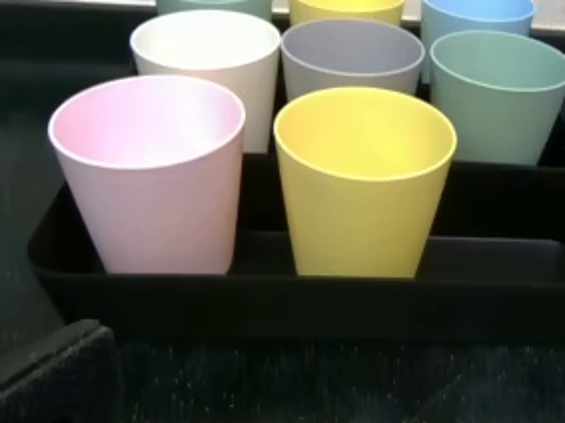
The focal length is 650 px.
1. The spot at pixel <104, 232>: less than 70 cm from camera?
yes
2. Camera distance of the spot at pixel <484, 246> in centimeters? A rough figure will do. Reply in plain English.
The distance from the camera to the spot at pixel <484, 246> is 33 cm.
3. what is distance of the spot at pixel <198, 300> to the camera
Measure in centimeters. A rough figure will do. Reply in plain English.
From where the picture was taken, the spot at pixel <198, 300> is about 27 cm away.
